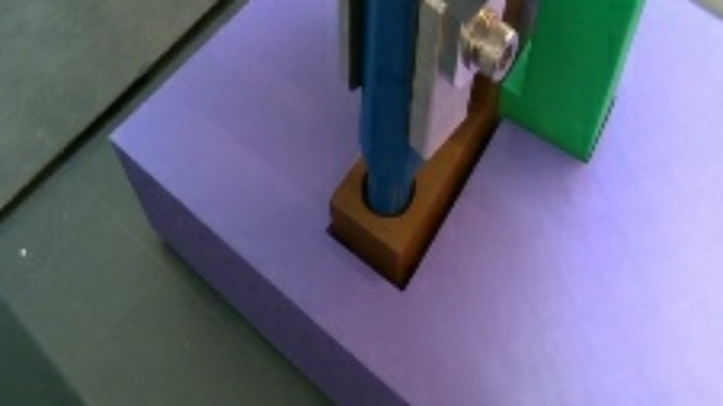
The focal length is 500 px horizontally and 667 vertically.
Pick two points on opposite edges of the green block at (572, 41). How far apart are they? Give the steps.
Physical span ≈ 2.8 cm
Edges: (537, 29), (621, 59)
Apparent span = √((621 - 537)² + (59 - 29)²) = 89 px
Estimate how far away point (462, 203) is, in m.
0.18
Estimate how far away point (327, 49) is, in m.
0.23
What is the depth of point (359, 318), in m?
0.16
